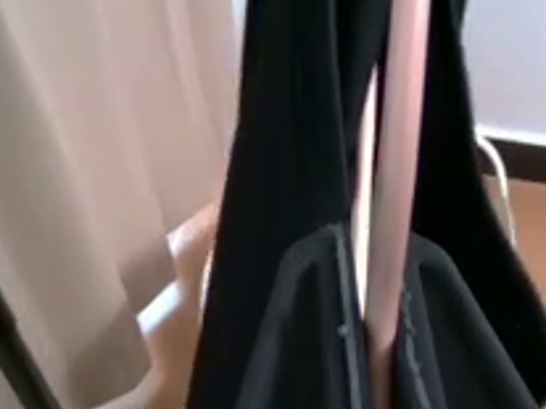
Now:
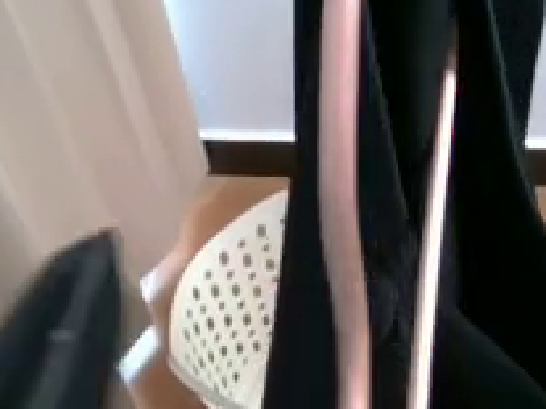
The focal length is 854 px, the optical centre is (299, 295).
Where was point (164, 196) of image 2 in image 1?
[206, 159]
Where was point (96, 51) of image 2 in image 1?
[158, 5]
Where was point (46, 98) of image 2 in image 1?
[105, 48]
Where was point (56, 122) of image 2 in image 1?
[112, 73]
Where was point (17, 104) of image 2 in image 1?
[77, 50]
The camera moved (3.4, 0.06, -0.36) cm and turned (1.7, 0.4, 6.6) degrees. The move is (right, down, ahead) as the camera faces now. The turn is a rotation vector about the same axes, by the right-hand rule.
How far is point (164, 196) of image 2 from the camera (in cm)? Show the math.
Match in image 1: (206, 159)
Lens distortion: small
Corrected for the turn = (206, 159) rotated by (-1.7, -0.4, -6.6) degrees = (187, 197)
Disparity in x = 187 - 164 = 23 px
Pixels from centre = 187 - 299 = -112 px
Depth = (focal length · move right - pixels from centre · move ahead) / disparity = (854 · 3.4 - (-112) · (-0.36)) / 23 = (2903.6 - 40.32) / 23 = 2863.28 / 23 = 124.5 cm
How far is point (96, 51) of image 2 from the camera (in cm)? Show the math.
Match in image 1: (158, 5)
Lens distortion: small
Corrected for the turn = (158, 5) rotated by (-1.7, -0.4, -6.6) degrees = (123, 51)
Disparity in x = 123 - 96 = 27 px
Pixels from centre = 123 - 299 = -176 px
Depth = (focal length · move right - pixels from centre · move ahead) / disparity = (854 · 3.4 - (-176) · (-0.36)) / 27 = (2903.6 - 63.36) / 27 = 2840.24 / 27 = 105.2 cm
